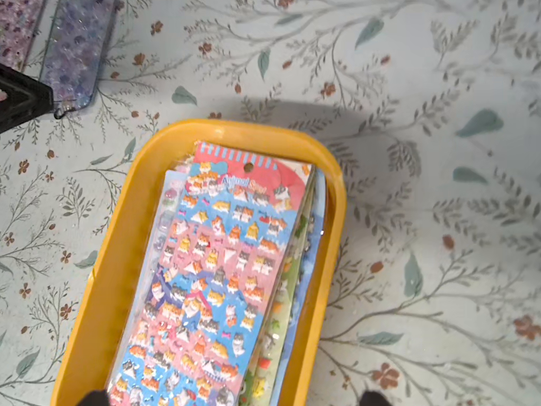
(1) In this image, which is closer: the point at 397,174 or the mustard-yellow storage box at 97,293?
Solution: the mustard-yellow storage box at 97,293
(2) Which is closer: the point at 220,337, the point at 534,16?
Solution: the point at 220,337
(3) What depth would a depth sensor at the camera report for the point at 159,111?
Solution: 35.8 cm
